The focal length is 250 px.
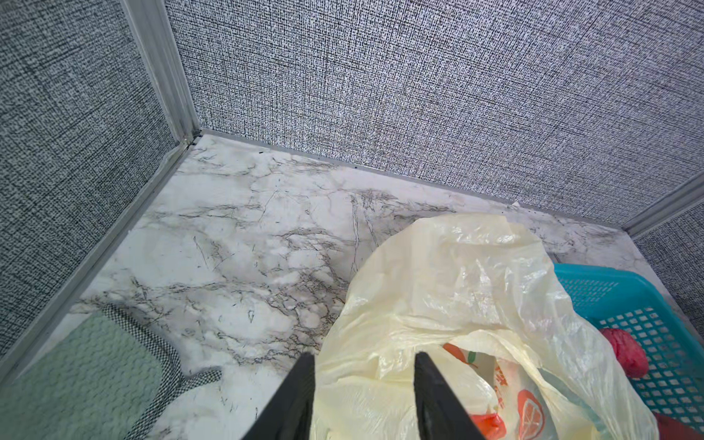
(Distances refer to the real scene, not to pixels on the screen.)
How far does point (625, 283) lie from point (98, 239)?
2.814ft

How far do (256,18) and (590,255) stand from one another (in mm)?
835

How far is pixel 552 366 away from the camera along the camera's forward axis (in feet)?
0.853

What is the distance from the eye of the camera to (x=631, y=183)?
61.5cm

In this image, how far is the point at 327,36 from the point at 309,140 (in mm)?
194

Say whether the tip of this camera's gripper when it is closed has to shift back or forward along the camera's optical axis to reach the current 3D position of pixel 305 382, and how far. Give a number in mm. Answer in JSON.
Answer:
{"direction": "back", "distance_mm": 17}

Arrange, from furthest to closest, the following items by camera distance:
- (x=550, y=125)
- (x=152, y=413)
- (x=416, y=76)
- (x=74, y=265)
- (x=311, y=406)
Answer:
(x=550, y=125) > (x=416, y=76) > (x=74, y=265) > (x=152, y=413) > (x=311, y=406)

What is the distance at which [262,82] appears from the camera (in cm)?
48.0

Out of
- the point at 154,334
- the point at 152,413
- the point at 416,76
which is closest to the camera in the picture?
the point at 152,413

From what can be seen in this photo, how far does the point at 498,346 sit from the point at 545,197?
0.548 meters

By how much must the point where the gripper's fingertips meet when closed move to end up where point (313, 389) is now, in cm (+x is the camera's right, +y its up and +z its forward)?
(-1.7, -0.6, -0.6)

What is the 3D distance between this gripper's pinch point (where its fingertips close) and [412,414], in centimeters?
23.1

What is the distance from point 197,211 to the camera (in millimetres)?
409

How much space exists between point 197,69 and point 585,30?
688mm

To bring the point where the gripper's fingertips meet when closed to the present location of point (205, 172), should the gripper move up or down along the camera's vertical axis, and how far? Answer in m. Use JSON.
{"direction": "up", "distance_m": 0.140}

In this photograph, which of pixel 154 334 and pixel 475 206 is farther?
pixel 475 206

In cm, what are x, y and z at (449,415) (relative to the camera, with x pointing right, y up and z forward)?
(2.3, -4.7, 6.4)

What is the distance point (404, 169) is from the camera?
1.995 ft

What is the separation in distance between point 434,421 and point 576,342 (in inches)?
11.39

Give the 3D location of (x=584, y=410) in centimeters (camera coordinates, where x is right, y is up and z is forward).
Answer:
(22.5, -17.5, 24.6)

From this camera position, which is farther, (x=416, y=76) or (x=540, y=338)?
(x=416, y=76)

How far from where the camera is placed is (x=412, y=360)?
257 mm

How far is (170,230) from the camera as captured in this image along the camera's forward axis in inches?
14.92

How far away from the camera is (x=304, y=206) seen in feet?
1.527

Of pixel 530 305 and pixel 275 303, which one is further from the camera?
pixel 275 303

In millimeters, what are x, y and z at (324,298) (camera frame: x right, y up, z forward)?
(-54, -107, 375)

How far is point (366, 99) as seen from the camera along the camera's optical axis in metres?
0.498
